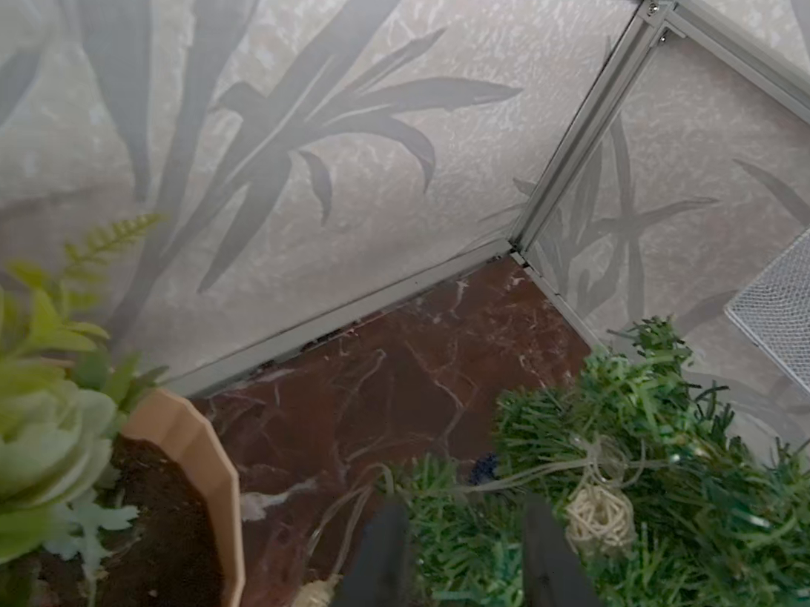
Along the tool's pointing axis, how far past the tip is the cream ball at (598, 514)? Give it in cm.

7.3

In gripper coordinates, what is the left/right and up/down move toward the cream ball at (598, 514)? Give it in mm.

55 to the right, 101 down

